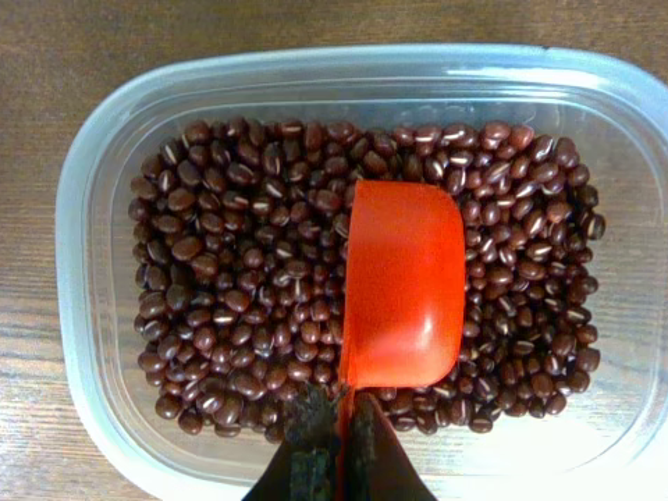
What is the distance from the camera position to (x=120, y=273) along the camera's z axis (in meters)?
0.128

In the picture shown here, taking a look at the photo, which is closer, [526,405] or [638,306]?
[526,405]

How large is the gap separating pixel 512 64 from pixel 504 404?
0.098 metres

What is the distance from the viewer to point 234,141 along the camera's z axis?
126 mm

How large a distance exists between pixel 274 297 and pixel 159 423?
4.9 centimetres

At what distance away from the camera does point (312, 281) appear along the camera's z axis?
0.422ft

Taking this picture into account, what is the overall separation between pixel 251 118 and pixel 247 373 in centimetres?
7.3

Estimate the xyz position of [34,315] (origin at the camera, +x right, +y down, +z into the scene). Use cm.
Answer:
(-13.3, 2.9, 20.4)

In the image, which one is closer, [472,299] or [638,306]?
[472,299]

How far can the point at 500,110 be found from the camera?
0.120m

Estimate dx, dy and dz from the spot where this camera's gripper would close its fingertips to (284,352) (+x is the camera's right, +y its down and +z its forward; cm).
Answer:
(-1.7, -0.5, 3.8)

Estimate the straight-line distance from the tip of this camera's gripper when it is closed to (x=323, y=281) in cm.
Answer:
4.2

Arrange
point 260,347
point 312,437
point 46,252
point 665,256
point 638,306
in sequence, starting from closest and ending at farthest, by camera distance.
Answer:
1. point 312,437
2. point 665,256
3. point 260,347
4. point 638,306
5. point 46,252

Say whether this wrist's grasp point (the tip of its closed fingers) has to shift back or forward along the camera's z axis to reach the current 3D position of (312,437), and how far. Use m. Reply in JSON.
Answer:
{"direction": "back", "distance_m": 0.023}

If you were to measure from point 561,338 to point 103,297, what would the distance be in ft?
0.435

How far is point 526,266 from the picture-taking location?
13.5 centimetres

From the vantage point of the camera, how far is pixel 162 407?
132 millimetres

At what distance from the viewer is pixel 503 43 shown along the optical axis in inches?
6.58

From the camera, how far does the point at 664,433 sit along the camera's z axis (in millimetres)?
105

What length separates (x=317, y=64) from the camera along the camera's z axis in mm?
106

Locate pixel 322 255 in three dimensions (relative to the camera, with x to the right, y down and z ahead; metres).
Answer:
(-0.003, 0.001, 0.128)

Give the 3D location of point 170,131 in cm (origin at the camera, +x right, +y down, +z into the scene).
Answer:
(-4.4, -3.2, 12.4)

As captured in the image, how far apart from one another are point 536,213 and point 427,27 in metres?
0.088

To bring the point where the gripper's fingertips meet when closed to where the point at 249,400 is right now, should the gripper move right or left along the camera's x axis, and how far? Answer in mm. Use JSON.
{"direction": "left", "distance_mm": 28}

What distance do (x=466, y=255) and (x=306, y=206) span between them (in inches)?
1.96

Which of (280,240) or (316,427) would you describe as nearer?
(316,427)

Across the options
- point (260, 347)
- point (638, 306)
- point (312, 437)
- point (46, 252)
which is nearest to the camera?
point (312, 437)
